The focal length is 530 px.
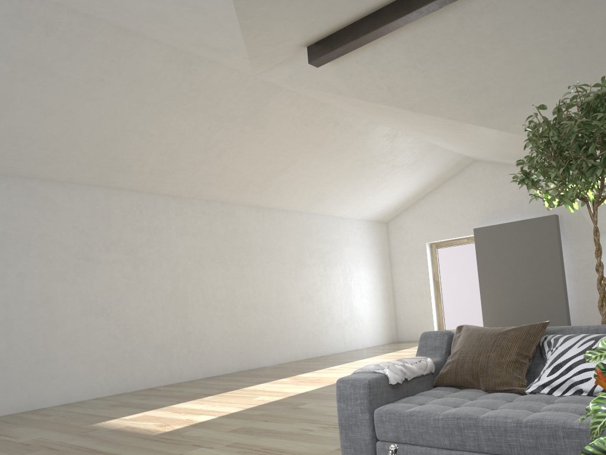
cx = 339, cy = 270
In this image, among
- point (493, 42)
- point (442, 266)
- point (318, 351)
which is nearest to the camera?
point (493, 42)

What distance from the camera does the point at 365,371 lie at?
2.61 meters

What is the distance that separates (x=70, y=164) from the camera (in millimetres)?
6431

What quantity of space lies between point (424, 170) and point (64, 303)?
6823 millimetres

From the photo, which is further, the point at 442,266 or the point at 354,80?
the point at 442,266

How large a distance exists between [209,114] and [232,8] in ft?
10.1

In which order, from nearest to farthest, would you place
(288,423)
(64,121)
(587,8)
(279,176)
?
1. (288,423)
2. (587,8)
3. (64,121)
4. (279,176)

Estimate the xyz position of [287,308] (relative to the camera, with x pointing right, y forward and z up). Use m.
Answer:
(-0.93, 9.50, -0.68)

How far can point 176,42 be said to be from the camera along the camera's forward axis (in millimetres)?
5146

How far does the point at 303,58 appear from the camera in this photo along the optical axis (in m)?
5.82

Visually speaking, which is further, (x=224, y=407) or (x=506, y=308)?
(x=506, y=308)

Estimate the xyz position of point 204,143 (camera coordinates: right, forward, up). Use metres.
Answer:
(-1.81, 7.04, 1.71)

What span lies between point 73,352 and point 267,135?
3817mm

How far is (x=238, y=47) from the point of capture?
4771 millimetres

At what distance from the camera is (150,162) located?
698 cm

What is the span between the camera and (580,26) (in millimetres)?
4872

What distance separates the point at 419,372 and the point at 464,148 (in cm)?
721

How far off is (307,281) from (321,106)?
3.69 m

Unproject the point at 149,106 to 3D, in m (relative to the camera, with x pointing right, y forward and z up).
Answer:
(-2.18, 6.03, 1.89)

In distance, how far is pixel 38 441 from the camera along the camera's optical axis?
433 cm

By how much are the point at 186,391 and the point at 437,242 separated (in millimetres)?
6868

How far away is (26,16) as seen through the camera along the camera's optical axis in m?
4.53

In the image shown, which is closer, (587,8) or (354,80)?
(587,8)
